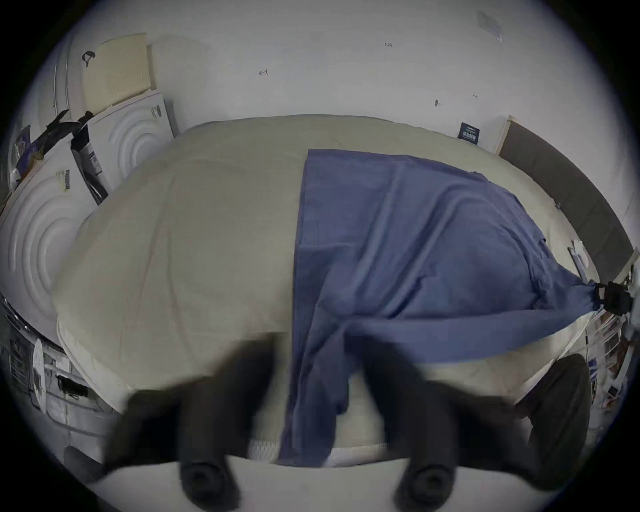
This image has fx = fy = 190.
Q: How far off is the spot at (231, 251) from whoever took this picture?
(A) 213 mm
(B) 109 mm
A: A
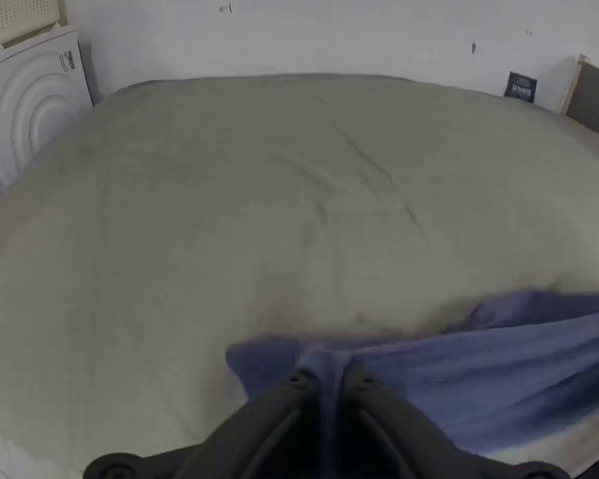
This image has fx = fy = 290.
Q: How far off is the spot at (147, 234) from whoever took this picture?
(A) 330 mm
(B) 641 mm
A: A
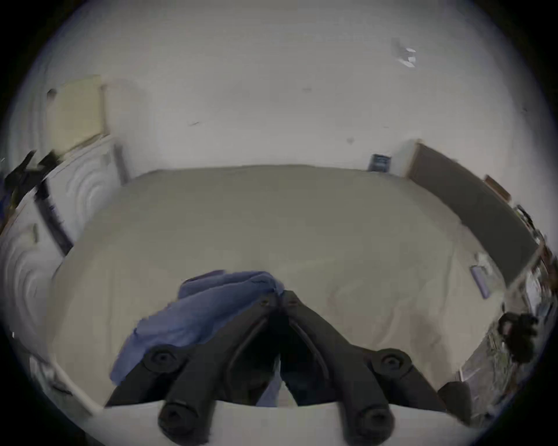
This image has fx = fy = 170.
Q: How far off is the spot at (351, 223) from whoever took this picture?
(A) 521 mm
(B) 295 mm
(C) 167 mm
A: A
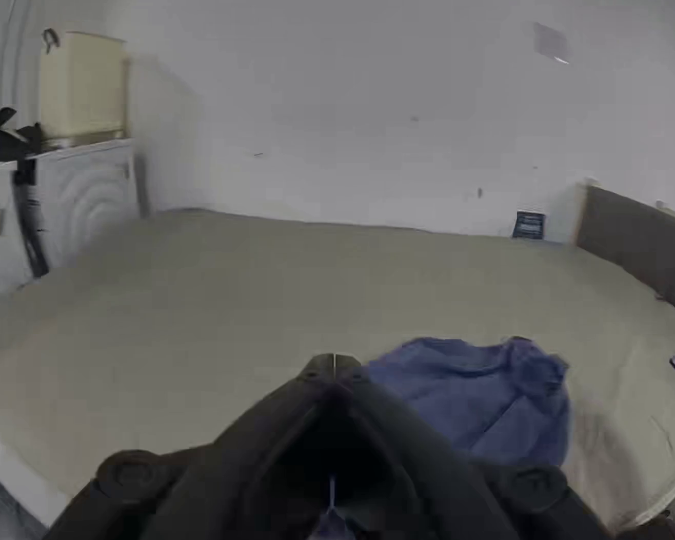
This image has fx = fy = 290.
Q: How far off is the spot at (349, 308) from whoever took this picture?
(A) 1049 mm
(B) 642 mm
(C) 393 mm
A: B
